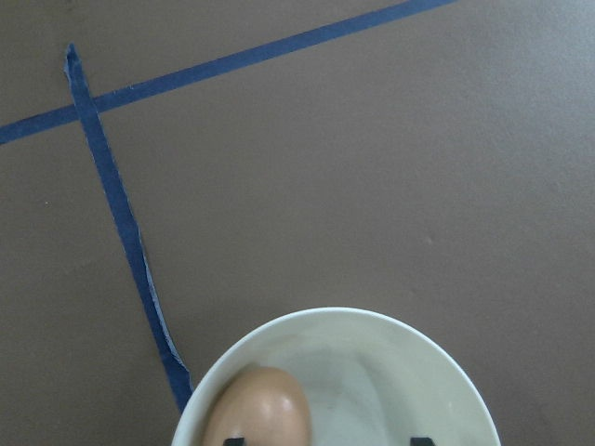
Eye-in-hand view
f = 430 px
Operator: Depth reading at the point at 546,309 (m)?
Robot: 0.223
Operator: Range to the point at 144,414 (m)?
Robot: 0.194
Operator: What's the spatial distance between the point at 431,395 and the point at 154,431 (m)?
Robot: 0.123
